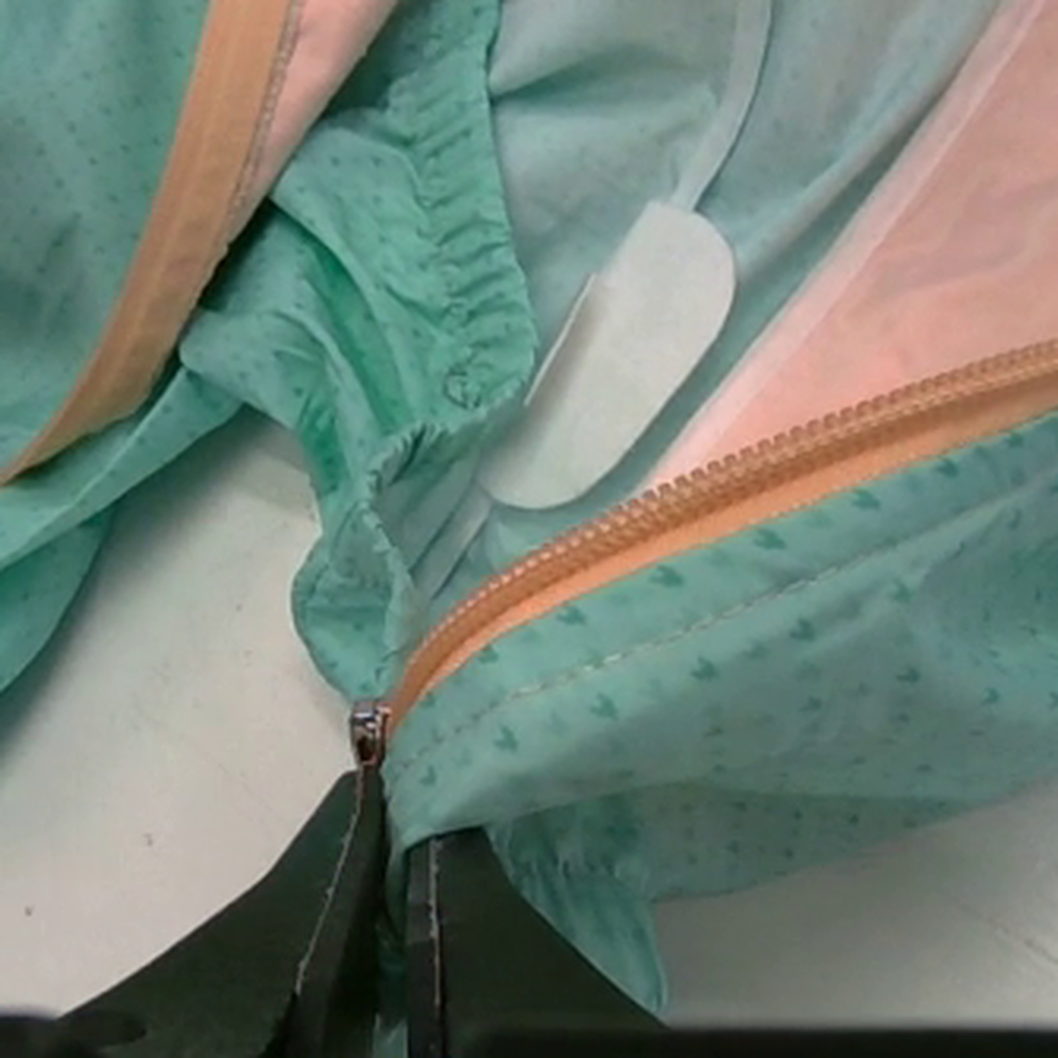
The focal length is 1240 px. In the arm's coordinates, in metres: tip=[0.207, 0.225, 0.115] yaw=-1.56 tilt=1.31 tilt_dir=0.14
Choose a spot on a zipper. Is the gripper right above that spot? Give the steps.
Zipper: at (949, 412)
Spot straight below the gripper: (658, 944)
Offset right in the image ≈ 0.067 m
Offset up in the image ≈ 0.029 m
Image right, in the arm's axes = (cos(yaw), sin(yaw)) = (cos(-1.56), sin(-1.56)) = (0.011, -1.000)
Image up, in the arm's axes = (-sin(yaw), cos(yaw)) = (1.000, 0.011)
Move = offset right × image right + offset up × image up = 0.067 × (0.011, -1.000) + 0.029 × (1.000, 0.011) = (0.030, -0.067) m
Target = tip + move = (0.207, 0.225) + (0.030, -0.067) = (0.237, 0.158) m
Length of the move = √(0.030² + (-0.067)²) = 0.073 m
Lined up (within 0.02 m)? 0.073 ≥ 0.02, so no
